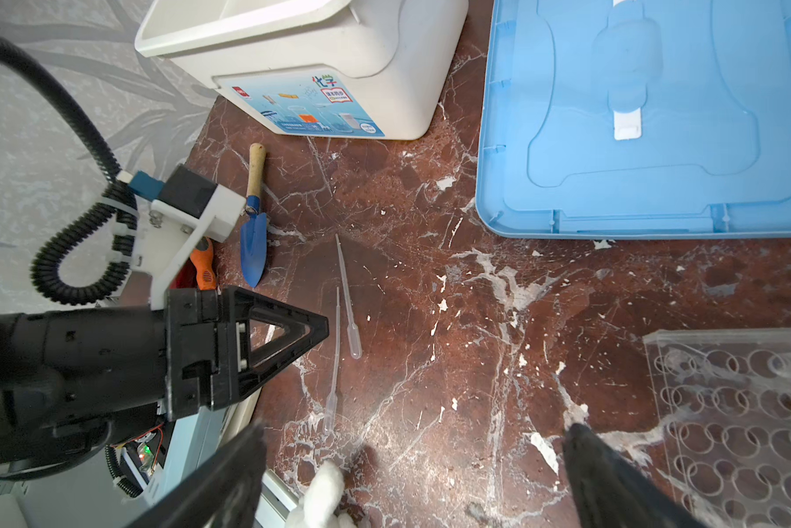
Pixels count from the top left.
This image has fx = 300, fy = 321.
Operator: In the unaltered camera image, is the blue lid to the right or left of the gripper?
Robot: right
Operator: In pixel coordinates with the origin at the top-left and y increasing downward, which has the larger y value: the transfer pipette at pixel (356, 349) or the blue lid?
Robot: the transfer pipette
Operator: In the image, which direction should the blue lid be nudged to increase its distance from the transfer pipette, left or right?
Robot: right
